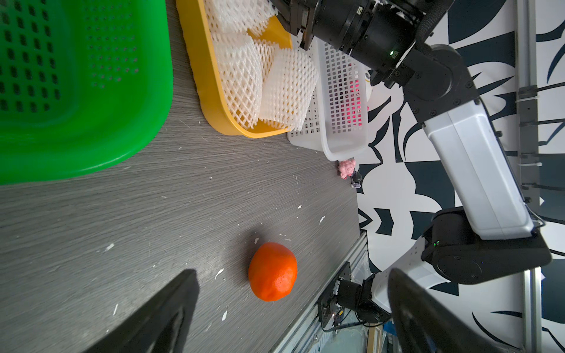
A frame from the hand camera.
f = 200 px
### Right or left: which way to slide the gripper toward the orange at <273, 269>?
From what I can see, left.

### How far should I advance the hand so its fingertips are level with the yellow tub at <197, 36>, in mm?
193 mm in the pointing direction.

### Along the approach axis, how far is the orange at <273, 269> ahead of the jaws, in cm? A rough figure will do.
About 13 cm along the axis.

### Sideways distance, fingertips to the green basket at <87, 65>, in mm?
From here, 172 mm left.

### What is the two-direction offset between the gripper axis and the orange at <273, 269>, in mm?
Move 19 mm left and 157 mm down.

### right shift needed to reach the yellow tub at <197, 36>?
nope

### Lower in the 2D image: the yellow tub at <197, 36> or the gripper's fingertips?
In the 2D image, the gripper's fingertips appear lower than the yellow tub at <197, 36>.

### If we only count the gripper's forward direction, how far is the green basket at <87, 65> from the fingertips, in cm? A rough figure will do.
Around 13 cm forward.

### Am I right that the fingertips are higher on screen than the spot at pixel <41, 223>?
Nope.

